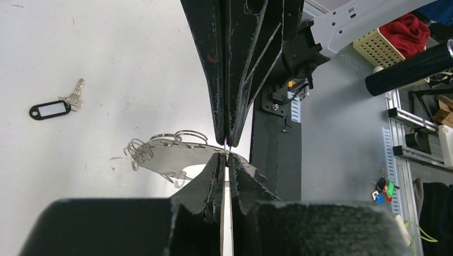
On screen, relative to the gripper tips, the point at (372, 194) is lower.
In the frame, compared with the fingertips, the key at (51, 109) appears higher.
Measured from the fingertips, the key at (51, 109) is 0.310m away.
